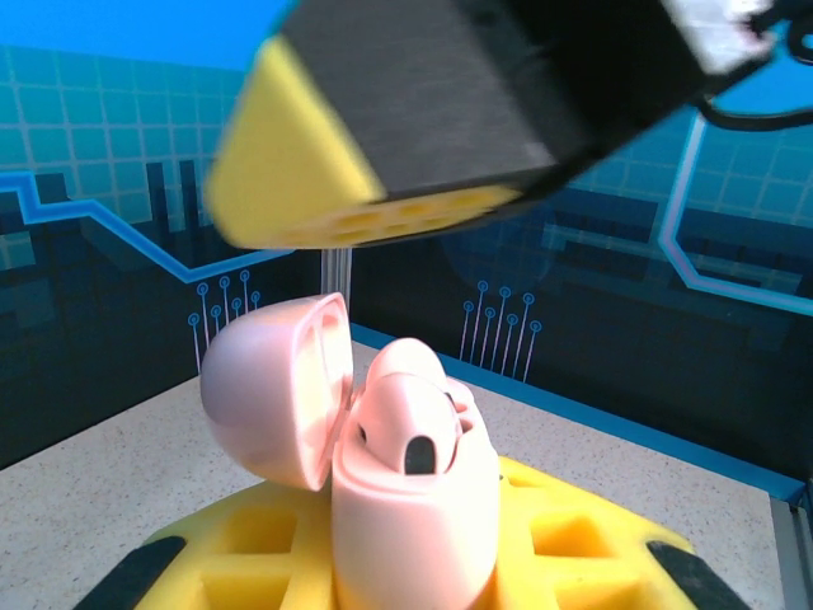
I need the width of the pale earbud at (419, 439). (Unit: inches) 0.5 inches
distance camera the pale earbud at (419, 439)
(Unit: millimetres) 55 millimetres
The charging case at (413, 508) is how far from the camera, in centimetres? 5.1 centimetres
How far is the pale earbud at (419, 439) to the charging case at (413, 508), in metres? 0.007 metres
